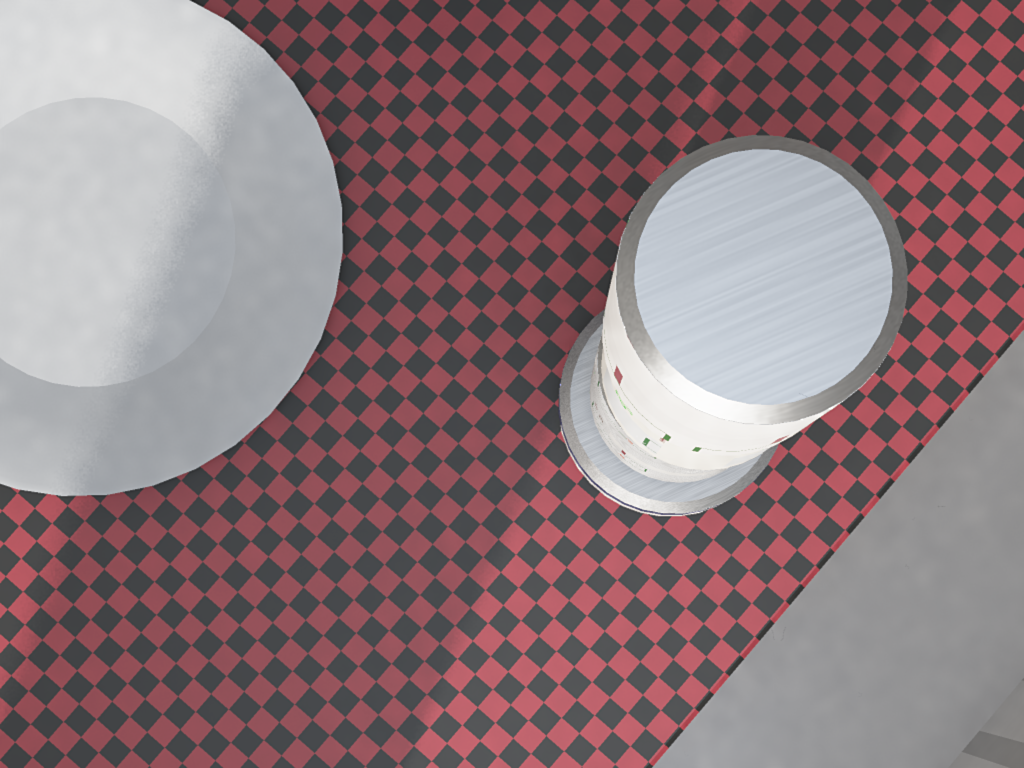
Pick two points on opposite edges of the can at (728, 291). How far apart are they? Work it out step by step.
Physical size ≈ 6.5 cm
Edge pixels: (615, 266), (898, 330)
Apparent size = √((898 − 615)² + (330 − 266)²) = 290 px
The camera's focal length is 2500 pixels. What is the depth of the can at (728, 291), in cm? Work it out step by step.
Depth = focal length × physical size / apparent size = 2500 × 6.5 / 290 = 56.0 cm
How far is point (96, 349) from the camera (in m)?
0.961
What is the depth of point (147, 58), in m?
0.964
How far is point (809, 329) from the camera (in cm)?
56.0
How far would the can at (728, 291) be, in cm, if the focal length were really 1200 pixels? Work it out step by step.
Depth = focal length × physical size / apparent size = 1200 × 6.5 / 290 = 26.9 cm
